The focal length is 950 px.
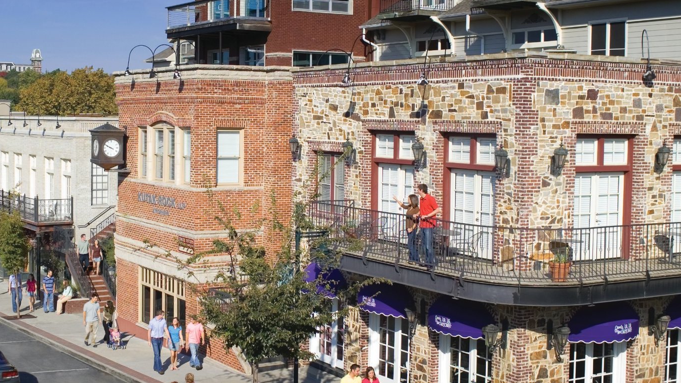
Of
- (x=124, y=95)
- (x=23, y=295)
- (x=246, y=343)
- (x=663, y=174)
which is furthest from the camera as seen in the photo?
(x=23, y=295)

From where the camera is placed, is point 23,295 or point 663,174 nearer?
point 663,174

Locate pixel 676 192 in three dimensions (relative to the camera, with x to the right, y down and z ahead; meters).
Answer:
(7.61, 0.02, 22.44)

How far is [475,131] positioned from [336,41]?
1669 cm

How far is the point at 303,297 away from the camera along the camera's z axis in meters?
18.4

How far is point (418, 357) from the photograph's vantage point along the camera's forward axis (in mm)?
22208

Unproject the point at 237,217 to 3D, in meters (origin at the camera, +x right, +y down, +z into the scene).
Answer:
(-2.92, 0.73, 26.74)

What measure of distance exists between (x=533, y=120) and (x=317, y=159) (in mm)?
8205

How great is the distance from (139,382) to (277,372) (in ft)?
12.2

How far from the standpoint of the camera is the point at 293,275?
746 inches

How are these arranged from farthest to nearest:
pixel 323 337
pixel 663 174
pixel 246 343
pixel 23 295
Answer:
pixel 23 295, pixel 323 337, pixel 663 174, pixel 246 343

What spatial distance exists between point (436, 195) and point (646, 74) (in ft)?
16.9

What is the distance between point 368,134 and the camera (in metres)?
24.1

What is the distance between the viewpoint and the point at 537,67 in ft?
64.0

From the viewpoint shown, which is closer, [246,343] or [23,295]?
[246,343]

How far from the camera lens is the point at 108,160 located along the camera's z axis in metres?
30.6

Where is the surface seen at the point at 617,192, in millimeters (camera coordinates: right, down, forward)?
(5990, 19, 21304)

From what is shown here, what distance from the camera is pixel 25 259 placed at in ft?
122

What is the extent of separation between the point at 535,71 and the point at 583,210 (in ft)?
11.0

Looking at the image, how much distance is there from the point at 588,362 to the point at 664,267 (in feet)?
8.47

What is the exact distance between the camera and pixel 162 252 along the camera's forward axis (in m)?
28.7

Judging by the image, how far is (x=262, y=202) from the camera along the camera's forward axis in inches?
1080

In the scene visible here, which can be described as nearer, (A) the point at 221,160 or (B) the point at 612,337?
(B) the point at 612,337
